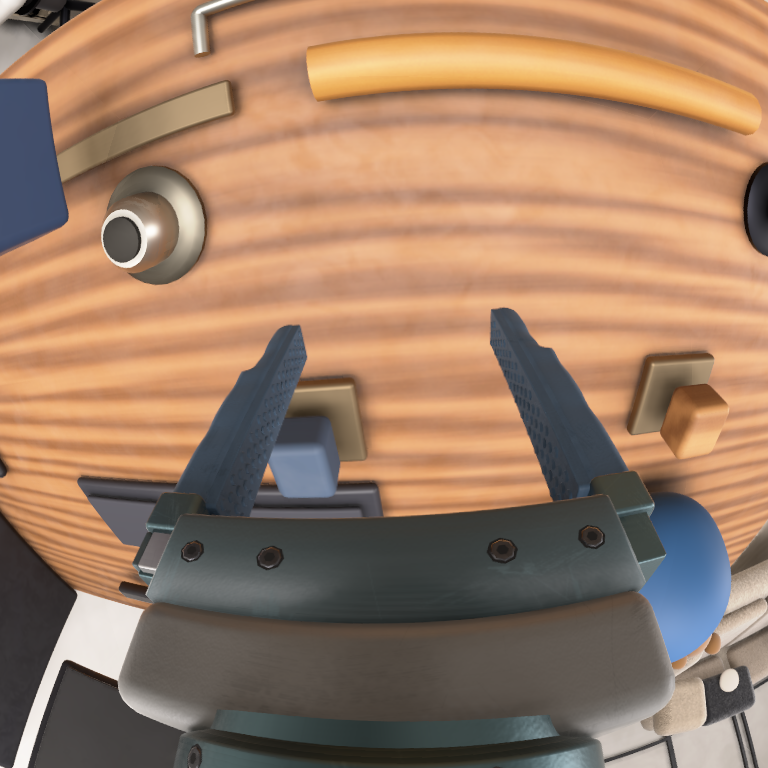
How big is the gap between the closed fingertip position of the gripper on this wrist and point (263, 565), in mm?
124

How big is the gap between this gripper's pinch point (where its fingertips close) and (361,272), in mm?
135

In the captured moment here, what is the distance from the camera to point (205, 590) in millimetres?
52

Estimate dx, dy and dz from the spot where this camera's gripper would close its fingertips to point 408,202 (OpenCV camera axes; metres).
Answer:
(0.012, -0.106, 0.089)

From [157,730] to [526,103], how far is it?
0.820 m

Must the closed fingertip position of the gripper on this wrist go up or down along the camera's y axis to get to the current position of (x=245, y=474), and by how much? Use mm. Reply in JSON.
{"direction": "down", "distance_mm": 47}

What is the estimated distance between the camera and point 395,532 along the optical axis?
6.0 cm

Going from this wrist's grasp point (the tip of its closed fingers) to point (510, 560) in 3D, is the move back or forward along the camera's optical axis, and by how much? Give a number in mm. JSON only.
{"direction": "back", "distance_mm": 114}

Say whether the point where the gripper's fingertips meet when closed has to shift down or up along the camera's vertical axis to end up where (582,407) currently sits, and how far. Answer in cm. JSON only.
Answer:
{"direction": "down", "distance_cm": 2.8}

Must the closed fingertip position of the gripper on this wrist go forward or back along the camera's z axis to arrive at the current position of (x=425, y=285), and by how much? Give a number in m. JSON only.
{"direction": "forward", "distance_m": 0.123}

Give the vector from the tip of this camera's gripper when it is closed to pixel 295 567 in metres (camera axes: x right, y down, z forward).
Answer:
(-0.019, 0.051, -0.111)

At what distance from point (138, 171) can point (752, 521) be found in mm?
1034

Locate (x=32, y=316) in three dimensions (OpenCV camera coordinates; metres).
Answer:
(-0.386, -0.074, 0.304)

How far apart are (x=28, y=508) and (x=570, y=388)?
899 mm

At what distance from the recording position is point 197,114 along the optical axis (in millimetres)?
205

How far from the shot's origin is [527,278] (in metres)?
0.282

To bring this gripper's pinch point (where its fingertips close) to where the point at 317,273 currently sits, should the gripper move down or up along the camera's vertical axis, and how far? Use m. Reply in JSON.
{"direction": "up", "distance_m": 0.062}

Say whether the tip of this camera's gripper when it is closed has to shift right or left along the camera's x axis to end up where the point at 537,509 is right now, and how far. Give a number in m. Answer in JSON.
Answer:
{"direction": "right", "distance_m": 0.021}

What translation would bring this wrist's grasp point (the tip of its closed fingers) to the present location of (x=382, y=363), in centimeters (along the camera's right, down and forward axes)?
(-0.6, 0.5, 16.1)

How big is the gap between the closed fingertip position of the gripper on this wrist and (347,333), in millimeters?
152
